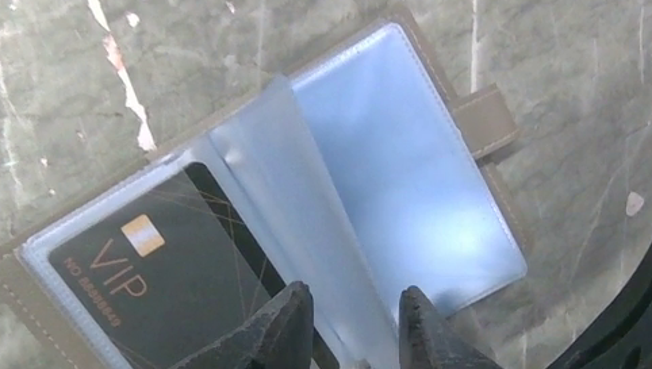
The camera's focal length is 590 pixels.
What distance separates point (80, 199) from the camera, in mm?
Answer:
Approximately 191 millimeters.
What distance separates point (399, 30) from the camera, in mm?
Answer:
Approximately 204 millimeters.
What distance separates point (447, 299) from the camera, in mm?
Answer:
Approximately 209 millimeters.
